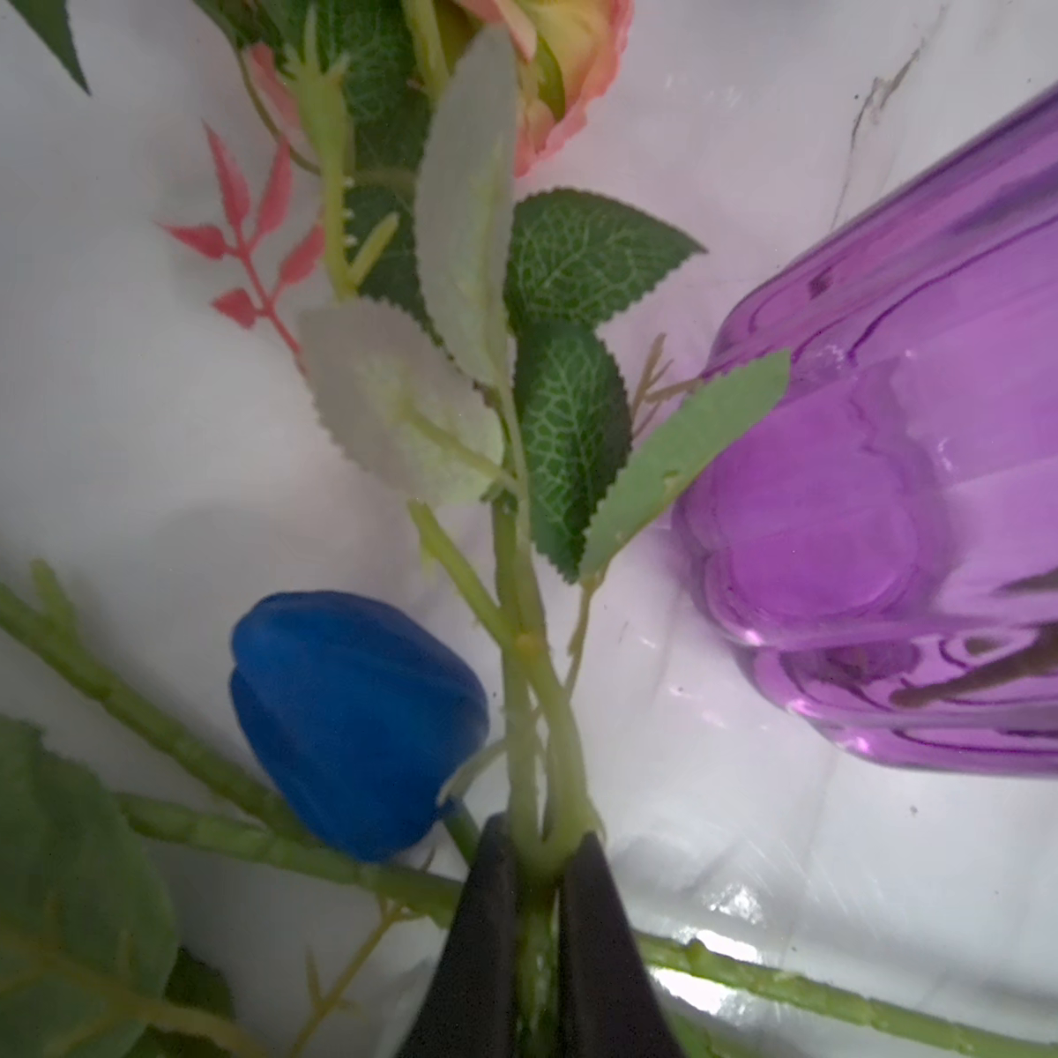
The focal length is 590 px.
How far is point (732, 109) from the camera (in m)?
0.169
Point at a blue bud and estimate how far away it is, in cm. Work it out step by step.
Position in the image: (360, 703)
Edge pixels: (235, 626), (440, 787)
Span in pixels = √((440 - 235)² + (787 - 626)²) = 261 px
Real span ≈ 3.7 cm
Depth = focal length · real span / span in pixels = 590 · 3.7 / 261 = 8.4 cm
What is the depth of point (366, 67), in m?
0.084
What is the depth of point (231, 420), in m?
0.117
